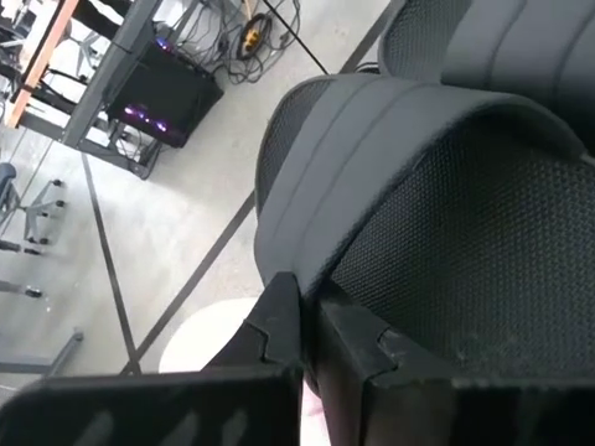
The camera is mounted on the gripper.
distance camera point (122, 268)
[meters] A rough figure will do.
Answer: Point (122, 268) has a depth from the camera of 2.39 meters.
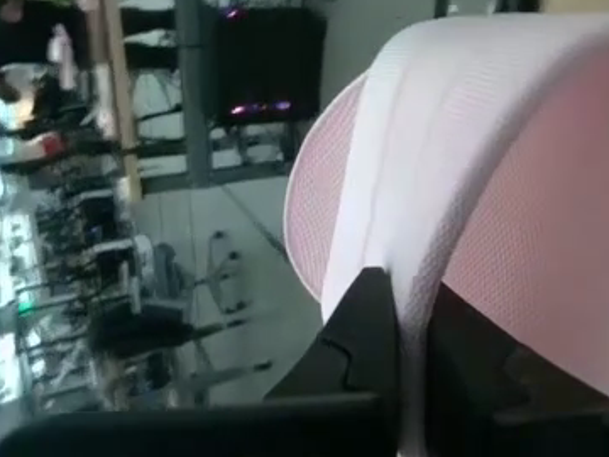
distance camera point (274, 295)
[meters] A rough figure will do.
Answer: Point (274, 295) has a depth from the camera of 3.37 meters.
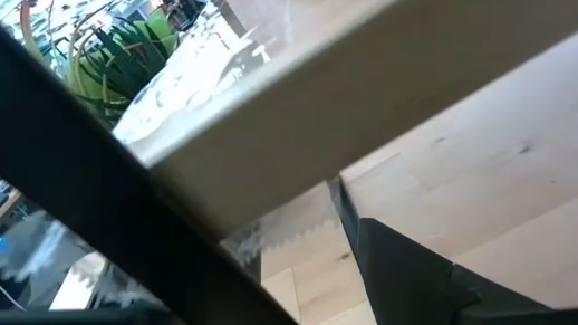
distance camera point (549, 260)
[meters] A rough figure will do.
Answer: Point (549, 260) has a depth from the camera of 0.15 meters.
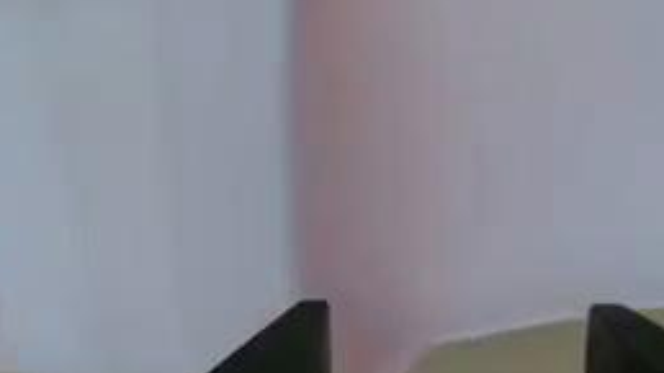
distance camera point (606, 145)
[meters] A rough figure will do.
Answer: Point (606, 145) has a depth from the camera of 0.18 meters.
